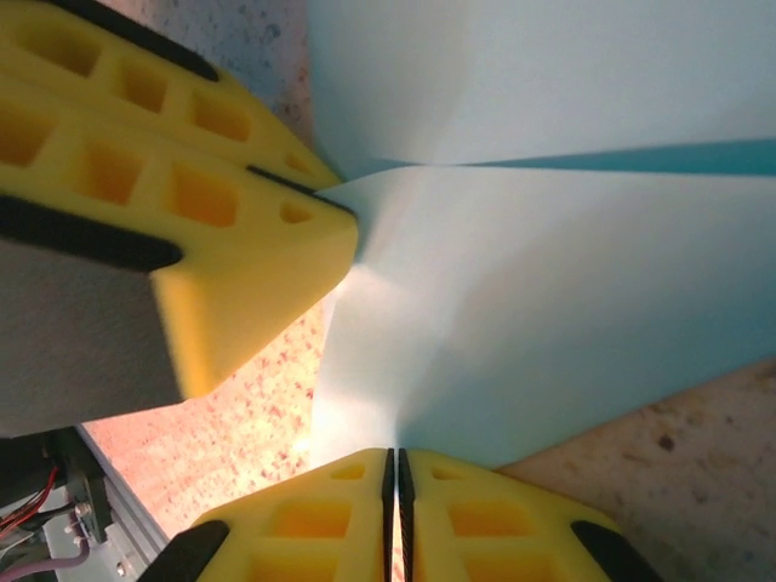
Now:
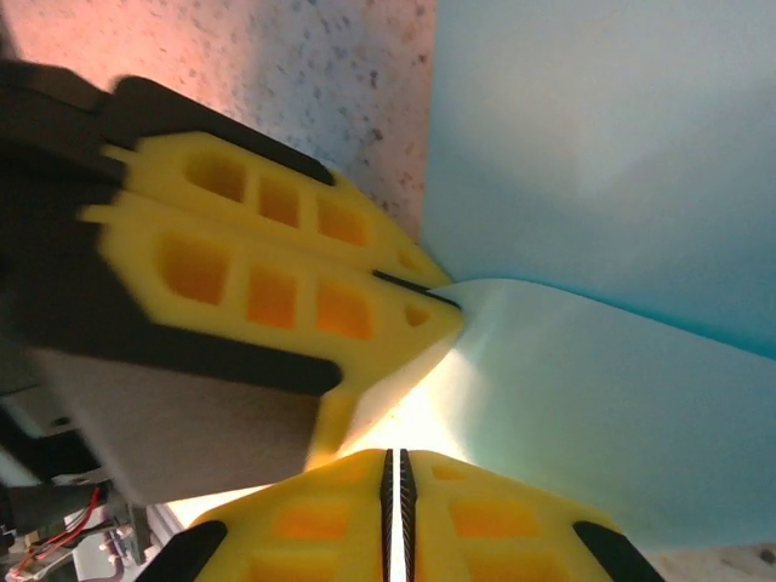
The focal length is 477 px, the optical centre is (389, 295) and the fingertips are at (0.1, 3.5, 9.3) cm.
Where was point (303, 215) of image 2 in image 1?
[169, 102]
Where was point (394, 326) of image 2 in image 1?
[263, 219]
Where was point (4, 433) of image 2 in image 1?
out of view
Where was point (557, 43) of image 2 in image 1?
out of view
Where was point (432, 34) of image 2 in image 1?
out of view
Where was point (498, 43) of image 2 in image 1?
out of view
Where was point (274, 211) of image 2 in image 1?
[136, 96]
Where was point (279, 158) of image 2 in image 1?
[146, 43]
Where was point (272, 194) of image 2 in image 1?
[134, 78]
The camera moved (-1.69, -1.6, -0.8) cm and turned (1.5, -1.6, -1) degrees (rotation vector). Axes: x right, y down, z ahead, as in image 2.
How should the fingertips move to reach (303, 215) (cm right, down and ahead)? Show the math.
In image 1: (169, 102)
Lens distortion: small
Corrected for the turn = (169, 102) rotated by (-1.5, 1.6, 1) degrees = (190, 115)
Parallax in x = 190 - 303 = -113 px
Pixels from centre = 190 - 389 = -199 px
Depth = (focal length * move right - pixels from centre * move ahead) / parallax = (477 * (-1.69) - (-199) * (-0.8)) / (-113) = (-806.13 - 159.2) / (-113) = -965.33 / (-113) = 8.5 cm
Right of the camera = (x - centre x) * depth / focal length = (303 - 389) * 8.5 / 477 = -1.5 cm
Down from the camera = (y - centre y) * depth / focal length = (215 - 295) * 8.5 / 477 = -1.4 cm
From the fingertips = (right, down, depth) - fingertips = (-1.5, -1.4, 8.5) - (0.1, 3.5, 9.3) = (-1.6, -4.9, -0.8) cm
If I closed now, would that point be between the fingertips? no
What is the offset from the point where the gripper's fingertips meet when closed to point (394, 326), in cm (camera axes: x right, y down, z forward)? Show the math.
In image 1: (263, 219)
Lens distortion: small
Corrected for the turn = (263, 219) rotated by (-1.5, 1.6, 1) degrees = (279, 230)
Parallax in x = 279 - 394 = -115 px
Pixels from centre = 279 - 389 = -110 px
Depth = (focal length * move right - pixels from centre * move ahead) / parallax = (477 * (-1.69) - (-110) * (-0.8)) / (-115) = (-806.13 - 88) / (-115) = -894.13 / (-115) = 7.8 cm
Right of the camera = (x - centre x) * depth / focal length = (394 - 389) * 7.8 / 477 = 0.1 cm
Down from the camera = (y - centre y) * depth / focal length = (326 - 295) * 7.8 / 477 = 0.5 cm
From the fingertips = (right, down, depth) - fingertips = (0.1, 0.5, 7.8) - (0.1, 3.5, 9.3) = (0.0, -3.0, -1.5) cm
If I closed now, would that point be between the fingertips? no
